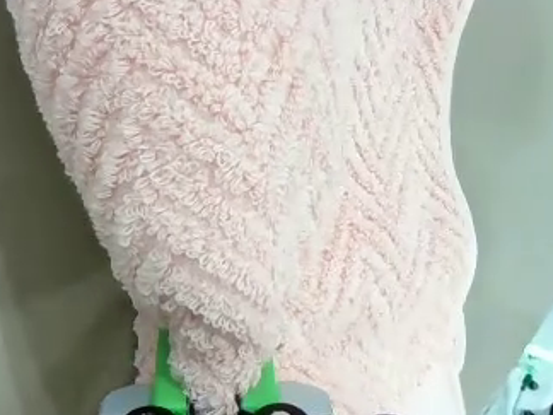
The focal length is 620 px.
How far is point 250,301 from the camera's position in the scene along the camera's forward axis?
124mm

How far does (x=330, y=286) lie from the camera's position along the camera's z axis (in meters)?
0.161

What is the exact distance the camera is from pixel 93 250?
0.191 m

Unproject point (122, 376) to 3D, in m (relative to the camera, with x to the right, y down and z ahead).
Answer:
(-0.053, 0.059, 0.205)

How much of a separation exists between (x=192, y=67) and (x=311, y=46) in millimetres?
34

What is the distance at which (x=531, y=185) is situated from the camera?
52.5cm

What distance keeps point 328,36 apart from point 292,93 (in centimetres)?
2.1

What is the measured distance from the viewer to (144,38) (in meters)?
0.114

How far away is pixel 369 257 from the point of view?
0.169m

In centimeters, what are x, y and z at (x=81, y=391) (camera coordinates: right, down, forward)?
(-6.4, 6.2, 19.2)

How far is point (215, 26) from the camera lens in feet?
0.395

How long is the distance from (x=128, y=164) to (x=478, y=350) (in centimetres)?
41.6

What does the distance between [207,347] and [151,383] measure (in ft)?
0.049

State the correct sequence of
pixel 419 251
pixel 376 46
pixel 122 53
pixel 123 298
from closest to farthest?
pixel 122 53 < pixel 376 46 < pixel 419 251 < pixel 123 298

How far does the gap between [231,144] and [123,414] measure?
58 mm

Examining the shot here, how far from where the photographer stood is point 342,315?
0.542ft

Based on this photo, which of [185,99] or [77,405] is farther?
[77,405]

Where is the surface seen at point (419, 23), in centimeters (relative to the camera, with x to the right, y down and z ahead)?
(4.1, -5.2, 16.8)

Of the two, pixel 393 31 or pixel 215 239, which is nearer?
pixel 215 239

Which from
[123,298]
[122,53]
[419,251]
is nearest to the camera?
[122,53]

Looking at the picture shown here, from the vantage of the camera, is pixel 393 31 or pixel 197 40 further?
pixel 393 31

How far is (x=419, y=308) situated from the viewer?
0.185 m

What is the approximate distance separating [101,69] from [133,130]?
0.044 ft
